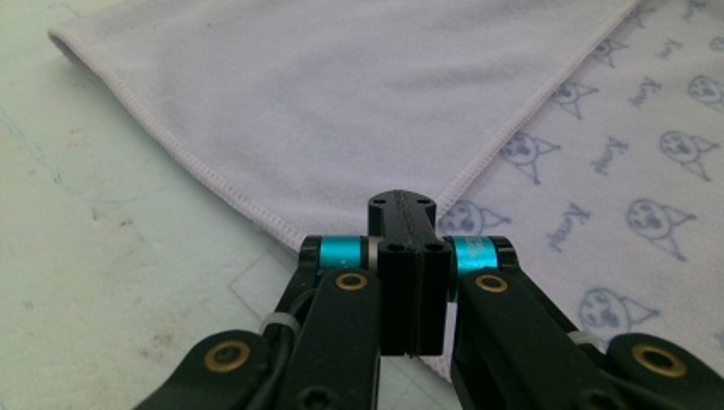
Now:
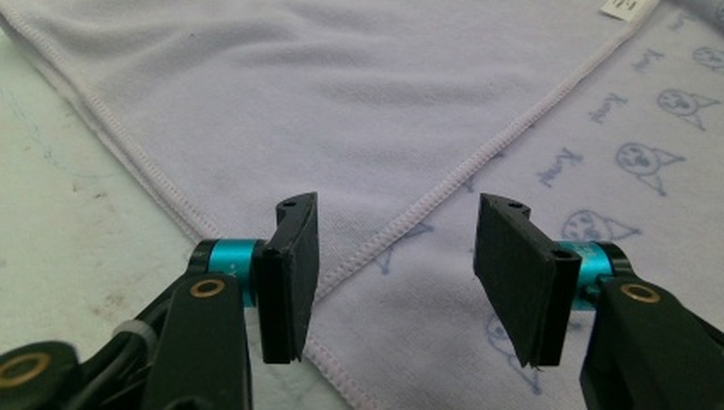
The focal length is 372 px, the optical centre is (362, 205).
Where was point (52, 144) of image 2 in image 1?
[60, 166]
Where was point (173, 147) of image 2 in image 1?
[197, 166]
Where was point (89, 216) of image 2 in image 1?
[117, 247]
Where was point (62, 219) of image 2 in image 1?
[87, 252]
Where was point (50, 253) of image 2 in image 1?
[81, 291]
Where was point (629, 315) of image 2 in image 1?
on the gripper
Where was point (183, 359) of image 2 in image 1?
on the gripper
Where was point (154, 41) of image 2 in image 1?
[155, 46]
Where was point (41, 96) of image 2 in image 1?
[38, 110]
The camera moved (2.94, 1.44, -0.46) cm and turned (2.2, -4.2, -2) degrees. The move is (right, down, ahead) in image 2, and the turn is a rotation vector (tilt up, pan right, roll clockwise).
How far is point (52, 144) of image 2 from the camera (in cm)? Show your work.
Same point in image 1: (60, 166)
Lens distortion: small
With the camera's turn undone = (60, 166) rotated by (-2.2, 4.2, 2) degrees = (105, 173)
Disparity in x = 105 - 52 = 53 px
Pixels from centre = 105 - 362 = -257 px
Depth = (focal length × move right - pixels from centre × move ahead) / disparity = (372 × 2.94 - (-257) × (-0.46)) / 53 = (1093.68 - 118.22) / 53 = 975.46 / 53 = 18.4 cm
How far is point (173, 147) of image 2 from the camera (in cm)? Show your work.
Same point in image 1: (197, 166)
Lens distortion: small
With the camera's turn undone = (197, 166) rotated by (-2.2, 4.2, 2) degrees = (230, 176)
Disparity in x = 230 - 173 = 57 px
Pixels from centre = 230 - 362 = -132 px
Depth = (focal length × move right - pixels from centre × move ahead) / disparity = (372 × 2.94 - (-132) × (-0.46)) / 57 = (1093.68 - 60.72) / 57 = 1032.96 / 57 = 18.1 cm
